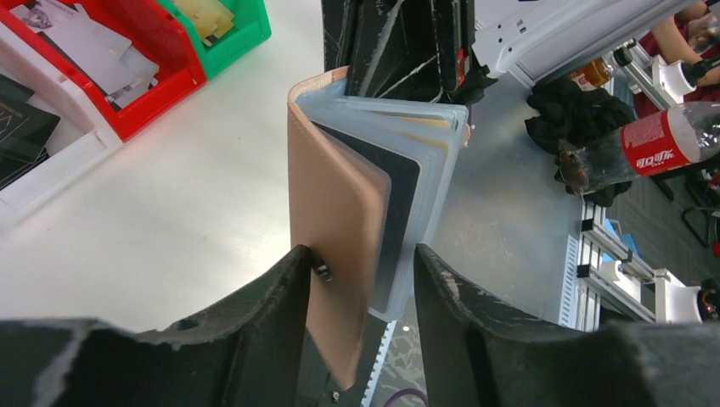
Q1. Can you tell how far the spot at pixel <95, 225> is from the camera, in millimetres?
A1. Approximately 367 mm.

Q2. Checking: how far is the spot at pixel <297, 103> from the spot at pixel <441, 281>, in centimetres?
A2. Approximately 8.5 cm.

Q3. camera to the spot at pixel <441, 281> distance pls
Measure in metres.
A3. Approximately 0.101 m.

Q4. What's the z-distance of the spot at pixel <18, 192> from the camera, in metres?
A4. Approximately 0.312 m.

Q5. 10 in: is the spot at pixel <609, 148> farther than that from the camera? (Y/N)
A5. Y.

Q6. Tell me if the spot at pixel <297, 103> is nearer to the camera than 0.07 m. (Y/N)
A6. N.

